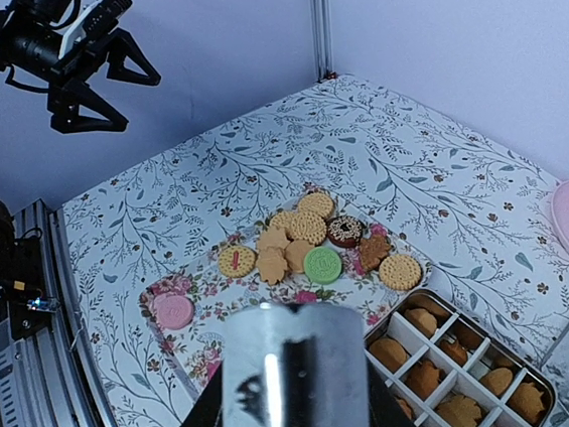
For the round golden cookie at pixel <401, 271> to get to the floral tray at pixel <192, 348>, it must be dragged across the image to the left.
Vertical direction in the photo, the floral tray at pixel <192, 348> to the round golden cookie at pixel <401, 271>: up.
